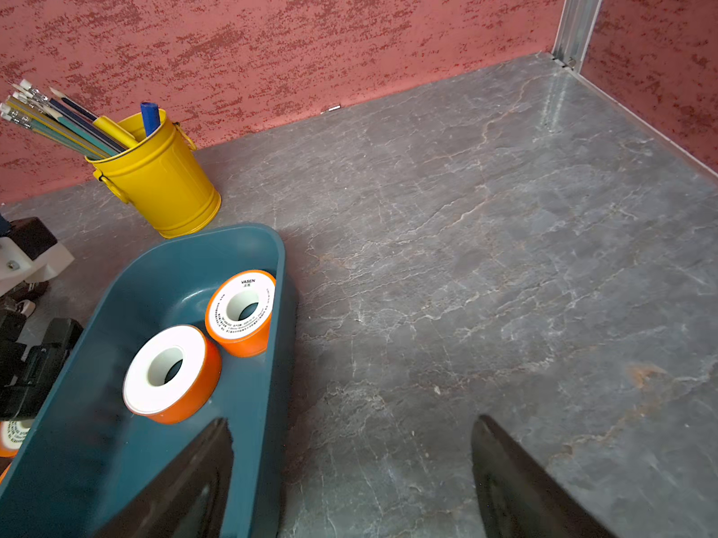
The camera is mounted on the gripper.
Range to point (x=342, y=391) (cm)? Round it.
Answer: 23 cm.
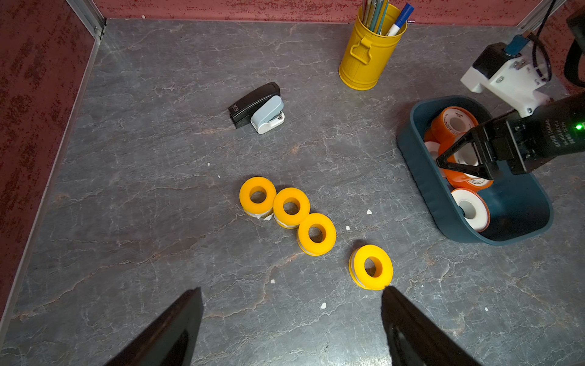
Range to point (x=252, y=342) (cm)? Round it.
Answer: 27 cm.
